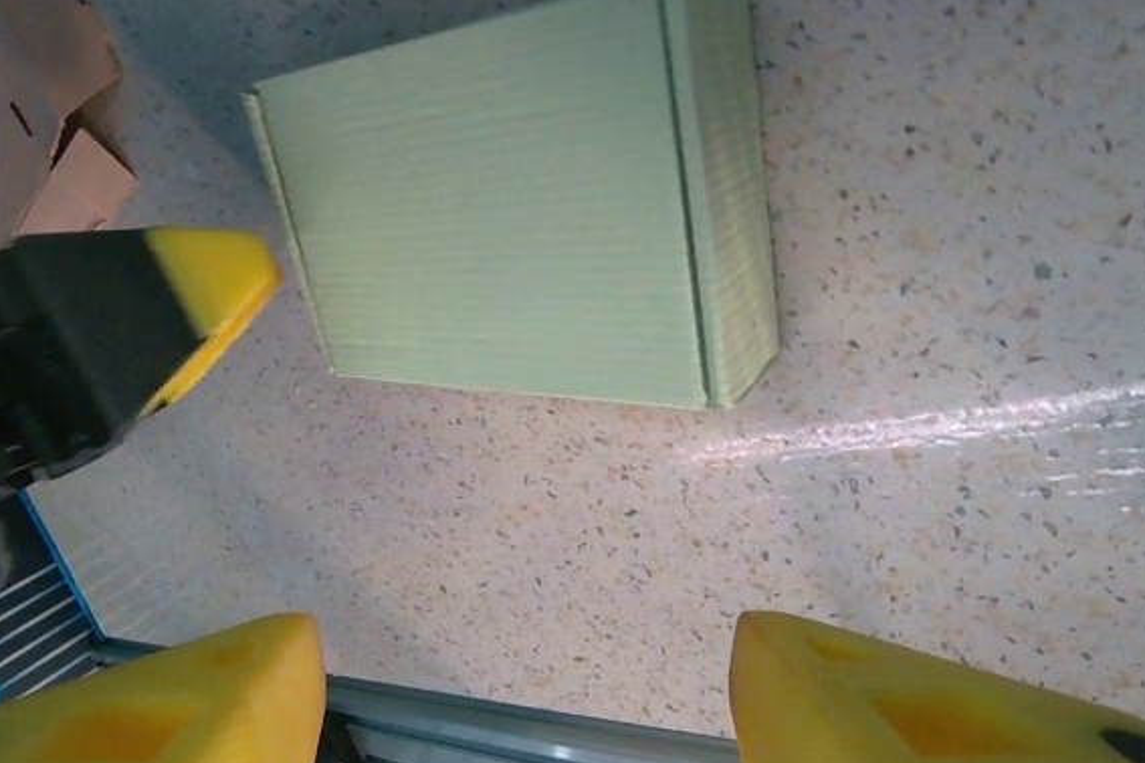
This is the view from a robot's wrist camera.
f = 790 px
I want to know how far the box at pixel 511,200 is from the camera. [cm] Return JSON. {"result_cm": 20.5}
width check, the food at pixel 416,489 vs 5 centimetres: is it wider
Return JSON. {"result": null}
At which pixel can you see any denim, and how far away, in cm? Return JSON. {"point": null, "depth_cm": null}
